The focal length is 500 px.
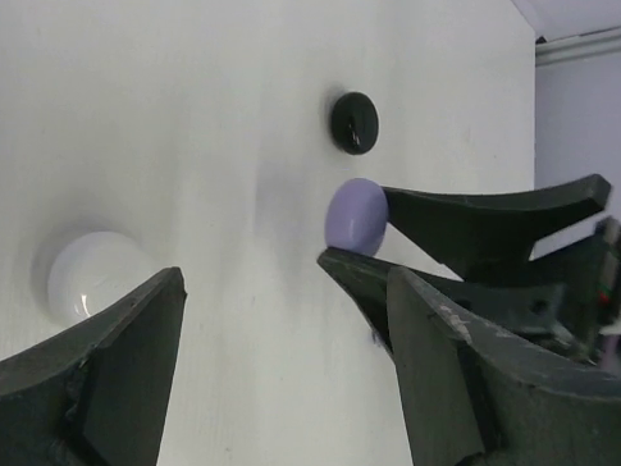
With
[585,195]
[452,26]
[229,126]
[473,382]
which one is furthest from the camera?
[452,26]

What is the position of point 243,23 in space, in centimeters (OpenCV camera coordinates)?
(-4.3, -13.4, 31.1)

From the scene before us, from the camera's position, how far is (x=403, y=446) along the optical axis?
0.48 metres

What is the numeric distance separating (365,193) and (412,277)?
0.14 m

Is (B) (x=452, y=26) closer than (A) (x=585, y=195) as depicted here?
No

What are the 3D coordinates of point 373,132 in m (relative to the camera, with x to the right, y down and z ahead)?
(0.050, -0.081, 0.402)

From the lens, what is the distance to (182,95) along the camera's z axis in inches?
10.82

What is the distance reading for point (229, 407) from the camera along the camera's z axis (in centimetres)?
30.8

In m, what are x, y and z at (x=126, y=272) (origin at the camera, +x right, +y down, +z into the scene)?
(-0.087, 0.018, 0.234)

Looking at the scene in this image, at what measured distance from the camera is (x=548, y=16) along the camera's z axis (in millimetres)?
771

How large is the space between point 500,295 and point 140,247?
17.2 cm

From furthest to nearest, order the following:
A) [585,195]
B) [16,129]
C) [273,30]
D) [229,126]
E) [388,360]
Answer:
[388,360] > [273,30] > [229,126] > [585,195] > [16,129]

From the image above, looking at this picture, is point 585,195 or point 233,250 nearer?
point 585,195

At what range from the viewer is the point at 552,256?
0.792ft

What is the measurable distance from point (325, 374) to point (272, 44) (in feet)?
0.80

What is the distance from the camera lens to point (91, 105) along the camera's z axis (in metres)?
0.23

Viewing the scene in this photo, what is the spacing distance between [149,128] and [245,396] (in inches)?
6.87

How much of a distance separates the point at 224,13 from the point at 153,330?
0.799 ft

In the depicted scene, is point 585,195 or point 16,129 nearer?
point 16,129

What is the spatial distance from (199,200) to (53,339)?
0.657 ft

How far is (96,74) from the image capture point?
0.23m

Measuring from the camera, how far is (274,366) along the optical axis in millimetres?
339

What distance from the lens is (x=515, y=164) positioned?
2.439ft
